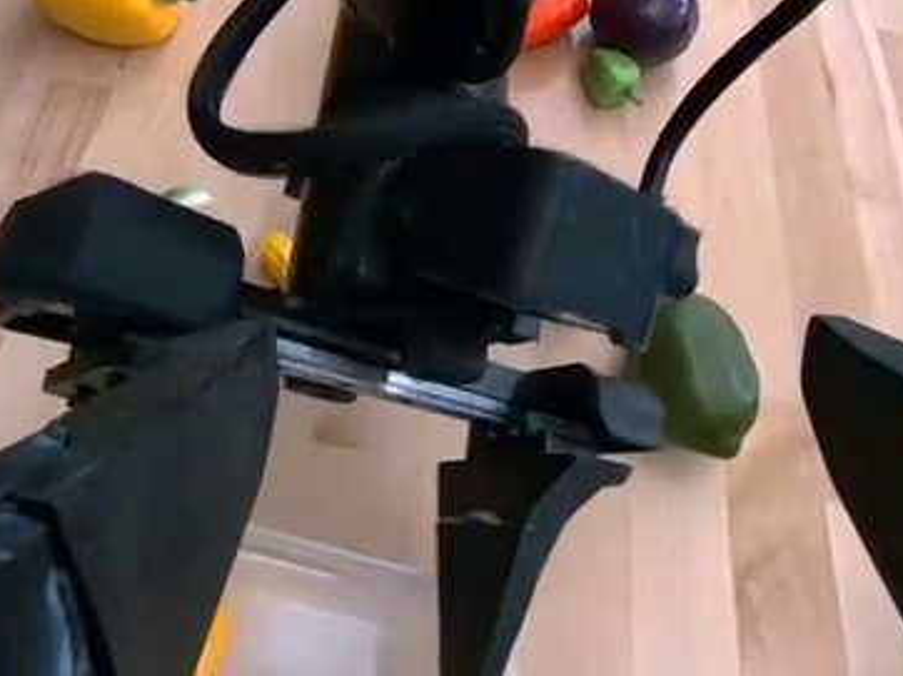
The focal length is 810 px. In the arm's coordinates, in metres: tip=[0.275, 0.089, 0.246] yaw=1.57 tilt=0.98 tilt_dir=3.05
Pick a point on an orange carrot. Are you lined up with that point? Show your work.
Orange carrot: at (560, 11)
Spot straight below the gripper: (390, 646)
Offset right in the picture ≈ 0.082 m
Offset up in the picture ≈ 0.339 m
Picture right, in the arm's axes = (cos(yaw), sin(yaw)) = (cos(1.57), sin(1.57)) = (0.001, 1.000)
Picture up, in the arm's axes = (-sin(yaw), cos(yaw)) = (-1.000, 0.001)
Move = offset right * picture right + offset up * picture up = 0.082 * (0.001, 1.000) + 0.339 * (-1.000, 0.001) = (-0.339, 0.082) m
Target = tip + move = (0.275, 0.089) + (-0.339, 0.082) = (-0.064, 0.171) m
Length of the move = sqrt((-0.339)^2 + 0.082^2) = 0.349 m
Lined up (within 0.02 m)? 0.349 >= 0.02, so no
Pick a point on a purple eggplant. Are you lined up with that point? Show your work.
Purple eggplant: at (647, 1)
Spot straight below the gripper: (390, 646)
Offset right in the picture ≈ 0.131 m
Offset up in the picture ≈ 0.338 m
Picture right, in the arm's axes = (cos(yaw), sin(yaw)) = (cos(1.57), sin(1.57)) = (0.001, 1.000)
Picture up, in the arm's axes = (-sin(yaw), cos(yaw)) = (-1.000, 0.001)
Move = offset right * picture right + offset up * picture up = 0.131 * (0.001, 1.000) + 0.338 * (-1.000, 0.001) = (-0.338, 0.131) m
Target = tip + move = (0.275, 0.089) + (-0.338, 0.131) = (-0.063, 0.220) m
Length of the move = sqrt((-0.338)^2 + 0.131^2) = 0.362 m
Lined up (within 0.02 m)? 0.362 >= 0.02, so no
